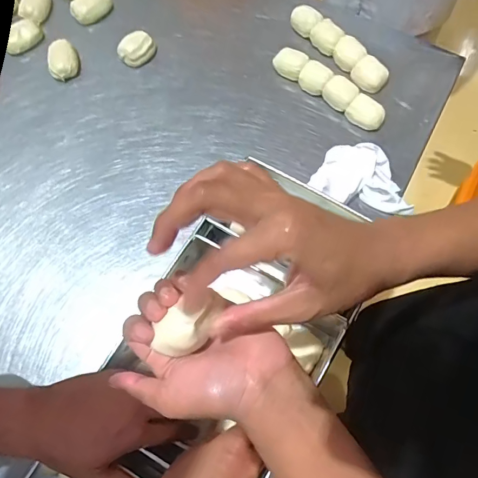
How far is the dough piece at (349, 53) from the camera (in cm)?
64.8
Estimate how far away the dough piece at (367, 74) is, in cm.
63.8
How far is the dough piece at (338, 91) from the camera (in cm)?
63.0
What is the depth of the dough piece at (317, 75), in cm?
63.7
